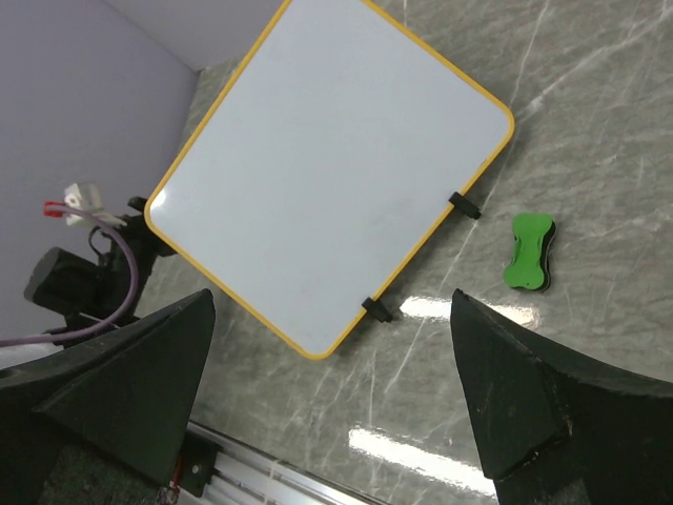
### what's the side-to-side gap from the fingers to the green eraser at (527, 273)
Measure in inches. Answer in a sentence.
Measured left/right from the fingertips, the green eraser at (527, 273) sits 6.8 inches to the right.

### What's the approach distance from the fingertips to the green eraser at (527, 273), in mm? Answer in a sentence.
For the fingertips to be even with the green eraser at (527, 273), the arm must advance 148 millimetres.

